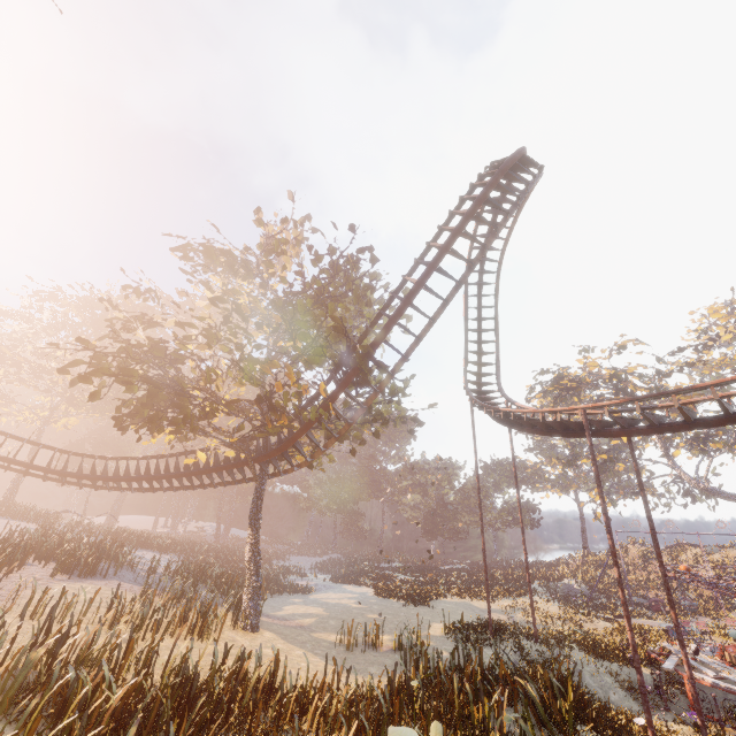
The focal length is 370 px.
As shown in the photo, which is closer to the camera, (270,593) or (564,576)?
(270,593)

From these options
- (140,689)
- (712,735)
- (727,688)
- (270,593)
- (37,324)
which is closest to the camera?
(140,689)

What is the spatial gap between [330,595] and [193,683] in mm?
22535

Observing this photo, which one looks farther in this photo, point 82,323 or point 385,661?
point 82,323

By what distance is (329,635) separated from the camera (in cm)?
1712

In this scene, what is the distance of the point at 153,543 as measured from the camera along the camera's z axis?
3475 centimetres

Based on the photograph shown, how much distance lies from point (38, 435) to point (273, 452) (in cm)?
3739

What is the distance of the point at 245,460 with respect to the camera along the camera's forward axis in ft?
59.5

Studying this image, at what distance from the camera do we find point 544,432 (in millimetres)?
16172

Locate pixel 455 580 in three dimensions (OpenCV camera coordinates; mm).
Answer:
(8367, 20180, 35000)

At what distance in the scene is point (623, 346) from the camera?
3950cm

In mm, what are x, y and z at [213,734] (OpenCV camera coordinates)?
(-2909, 6889, 6922)

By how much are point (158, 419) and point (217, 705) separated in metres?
9.49

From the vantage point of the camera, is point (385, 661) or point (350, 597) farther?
point (350, 597)

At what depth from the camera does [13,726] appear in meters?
6.12

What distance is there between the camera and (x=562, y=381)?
43.1 metres

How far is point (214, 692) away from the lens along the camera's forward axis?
8.55 m

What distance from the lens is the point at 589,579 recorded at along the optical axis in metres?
41.2

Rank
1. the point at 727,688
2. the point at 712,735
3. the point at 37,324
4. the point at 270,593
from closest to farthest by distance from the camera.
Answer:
the point at 712,735
the point at 727,688
the point at 270,593
the point at 37,324

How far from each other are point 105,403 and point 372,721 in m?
40.8

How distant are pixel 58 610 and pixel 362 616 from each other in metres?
14.4

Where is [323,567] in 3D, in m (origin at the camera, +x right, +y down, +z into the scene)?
(-5.52, 24.89, 45.91)

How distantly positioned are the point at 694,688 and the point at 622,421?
25.5ft
